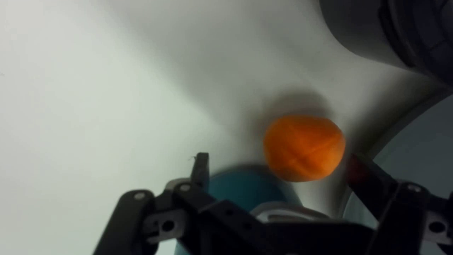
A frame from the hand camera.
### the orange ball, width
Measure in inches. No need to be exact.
Roughly 2 inches

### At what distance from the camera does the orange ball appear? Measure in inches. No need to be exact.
Roughly 7 inches

